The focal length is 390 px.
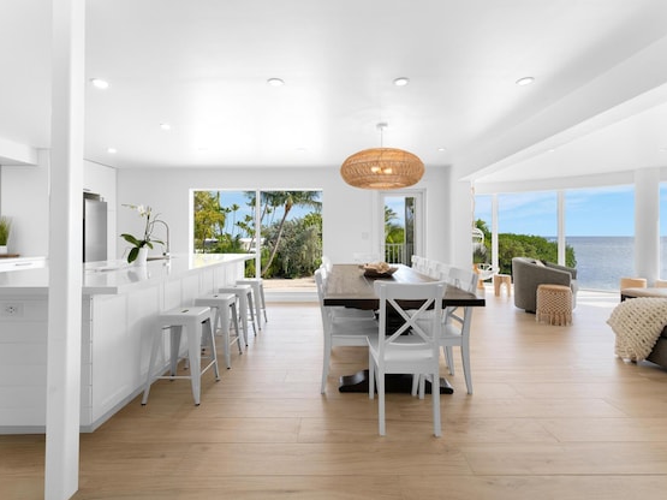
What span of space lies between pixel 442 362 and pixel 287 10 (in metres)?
3.10

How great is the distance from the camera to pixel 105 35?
2.49 meters

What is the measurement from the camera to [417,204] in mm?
7339

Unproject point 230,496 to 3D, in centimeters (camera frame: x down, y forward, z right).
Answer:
(111, 176, -47)

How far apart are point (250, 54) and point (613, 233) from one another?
13.1m

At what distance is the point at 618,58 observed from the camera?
9.61 feet

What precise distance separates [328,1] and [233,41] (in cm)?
77

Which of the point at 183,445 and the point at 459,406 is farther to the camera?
the point at 459,406

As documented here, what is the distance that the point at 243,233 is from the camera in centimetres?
747

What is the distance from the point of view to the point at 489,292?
8.33m

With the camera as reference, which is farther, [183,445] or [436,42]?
[436,42]

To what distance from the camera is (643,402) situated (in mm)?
2774

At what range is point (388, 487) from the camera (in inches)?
71.8

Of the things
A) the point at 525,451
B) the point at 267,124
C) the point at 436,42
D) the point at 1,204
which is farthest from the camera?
the point at 1,204

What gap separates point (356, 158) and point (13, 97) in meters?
3.28

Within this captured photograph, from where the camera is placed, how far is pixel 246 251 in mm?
7493

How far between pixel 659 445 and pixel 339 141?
169 inches

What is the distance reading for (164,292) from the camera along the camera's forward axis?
3.26 m

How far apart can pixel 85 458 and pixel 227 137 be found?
13.0ft

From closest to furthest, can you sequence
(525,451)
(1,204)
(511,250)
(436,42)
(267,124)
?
(525,451), (436,42), (267,124), (1,204), (511,250)

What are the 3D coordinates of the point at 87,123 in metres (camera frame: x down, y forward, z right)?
(-1.43, 4.33, -2.79)

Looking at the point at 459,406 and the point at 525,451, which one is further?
the point at 459,406

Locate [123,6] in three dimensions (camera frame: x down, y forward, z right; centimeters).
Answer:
(-139, 219, -120)
